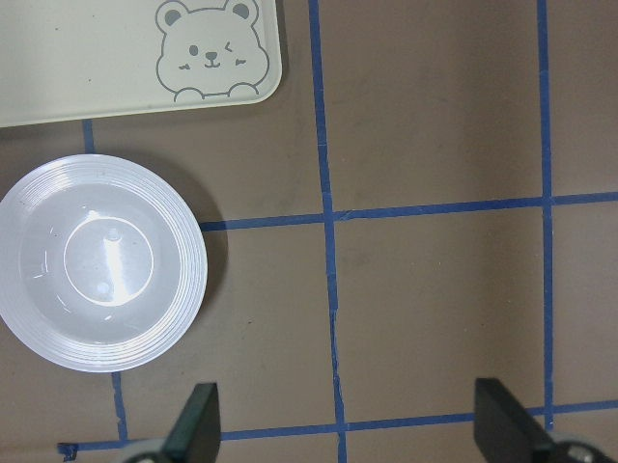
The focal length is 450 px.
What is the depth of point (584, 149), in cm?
48.0
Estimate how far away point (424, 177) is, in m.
0.480
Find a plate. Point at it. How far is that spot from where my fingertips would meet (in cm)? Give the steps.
Where the fingertips would meet: at (345, 396), depth: about 16.0 cm
Plate: at (103, 272), depth: about 47.7 cm
Ahead = object depth - fingertip depth = 47.7 - 16.0 = 31.7 cm
Right of the fingertips: about -23.7 cm
Down from the fingertips: about -1.3 cm
Straight-line distance = sqrt(ahead^2 + right^2 + down^2) = sqrt(31.7^2 + (-23.7)^2 + (-1.3)^2) = 39.6 cm
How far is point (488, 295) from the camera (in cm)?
49.6
